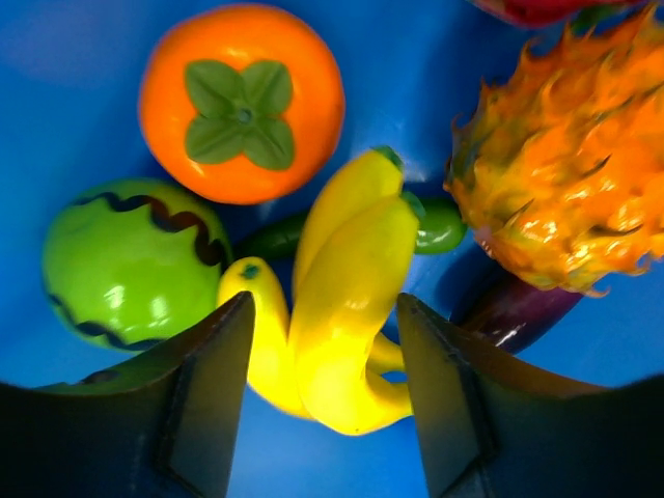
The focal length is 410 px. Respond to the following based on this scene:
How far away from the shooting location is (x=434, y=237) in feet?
0.705

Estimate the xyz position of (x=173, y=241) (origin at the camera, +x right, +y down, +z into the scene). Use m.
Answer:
(-0.068, -0.005, 0.171)

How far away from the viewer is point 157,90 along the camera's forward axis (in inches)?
6.11

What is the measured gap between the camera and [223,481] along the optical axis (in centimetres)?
10.4

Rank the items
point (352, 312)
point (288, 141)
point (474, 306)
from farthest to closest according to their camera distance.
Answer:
point (474, 306)
point (288, 141)
point (352, 312)

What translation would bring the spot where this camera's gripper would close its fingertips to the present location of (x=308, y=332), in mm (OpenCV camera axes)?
(-7, 11, 3)

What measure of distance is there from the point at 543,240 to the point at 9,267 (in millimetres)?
271

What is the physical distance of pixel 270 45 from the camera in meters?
0.151

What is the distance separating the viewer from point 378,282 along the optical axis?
138 millimetres

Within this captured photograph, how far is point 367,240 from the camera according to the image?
0.136m

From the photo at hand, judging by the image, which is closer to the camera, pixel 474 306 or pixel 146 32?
pixel 146 32

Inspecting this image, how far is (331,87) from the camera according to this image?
163mm

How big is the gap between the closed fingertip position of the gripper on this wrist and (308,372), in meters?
0.031

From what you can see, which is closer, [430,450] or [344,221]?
[430,450]

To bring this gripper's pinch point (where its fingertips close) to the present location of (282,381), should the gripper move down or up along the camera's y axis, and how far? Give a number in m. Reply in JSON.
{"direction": "down", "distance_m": 0.037}

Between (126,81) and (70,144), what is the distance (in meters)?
0.044

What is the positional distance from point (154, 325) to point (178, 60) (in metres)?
0.107

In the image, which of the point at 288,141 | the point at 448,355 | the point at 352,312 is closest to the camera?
the point at 448,355

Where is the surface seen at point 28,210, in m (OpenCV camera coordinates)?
(-0.162, -0.023, 0.213)

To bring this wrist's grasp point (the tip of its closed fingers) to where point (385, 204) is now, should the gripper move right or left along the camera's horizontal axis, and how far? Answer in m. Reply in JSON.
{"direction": "right", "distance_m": 0.020}

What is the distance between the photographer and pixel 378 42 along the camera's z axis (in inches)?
7.85

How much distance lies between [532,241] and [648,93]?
59 millimetres

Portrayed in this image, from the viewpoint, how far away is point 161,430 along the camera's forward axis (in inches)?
2.59

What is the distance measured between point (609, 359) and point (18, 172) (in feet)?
1.154

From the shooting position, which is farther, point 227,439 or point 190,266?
point 190,266

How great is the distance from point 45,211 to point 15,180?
2.0cm

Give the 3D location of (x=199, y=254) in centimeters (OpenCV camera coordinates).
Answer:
(-5.9, 0.1, 17.7)
